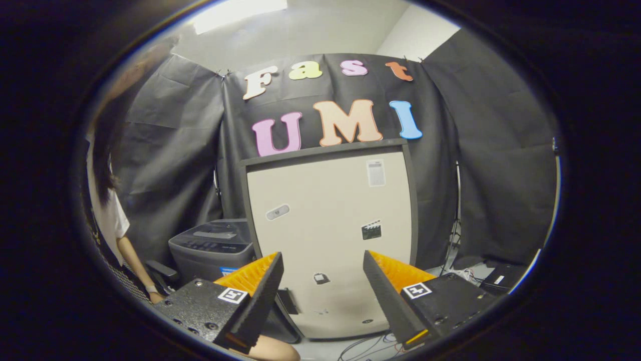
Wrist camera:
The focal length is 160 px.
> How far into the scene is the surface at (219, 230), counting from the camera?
Approx. 454 millimeters.
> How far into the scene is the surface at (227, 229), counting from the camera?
Approx. 463 millimeters.
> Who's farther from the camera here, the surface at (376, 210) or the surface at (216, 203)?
The surface at (216, 203).
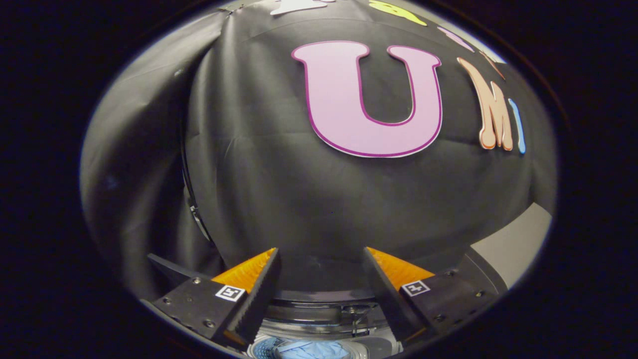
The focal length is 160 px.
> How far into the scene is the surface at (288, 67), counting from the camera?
Approx. 231 millimeters.
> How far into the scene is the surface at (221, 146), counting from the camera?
Approx. 262 millimeters.
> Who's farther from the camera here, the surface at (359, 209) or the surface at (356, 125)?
The surface at (359, 209).
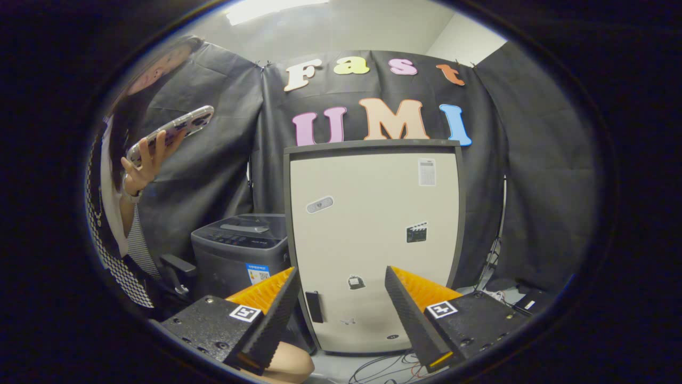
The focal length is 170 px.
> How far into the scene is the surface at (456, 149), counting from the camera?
Approx. 290 millimeters.
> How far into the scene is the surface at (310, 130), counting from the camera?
Approx. 833 millimeters.
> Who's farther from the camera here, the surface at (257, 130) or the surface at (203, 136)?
The surface at (257, 130).
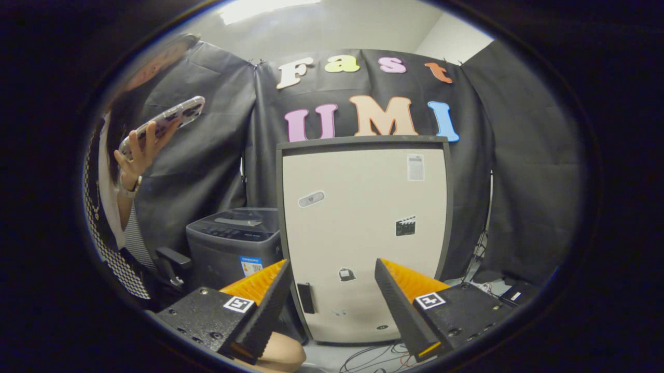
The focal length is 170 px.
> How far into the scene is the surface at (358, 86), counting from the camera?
Approx. 761 millimeters.
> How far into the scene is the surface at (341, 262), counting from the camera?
Approx. 314 millimeters.
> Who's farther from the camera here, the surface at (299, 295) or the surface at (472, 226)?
The surface at (472, 226).
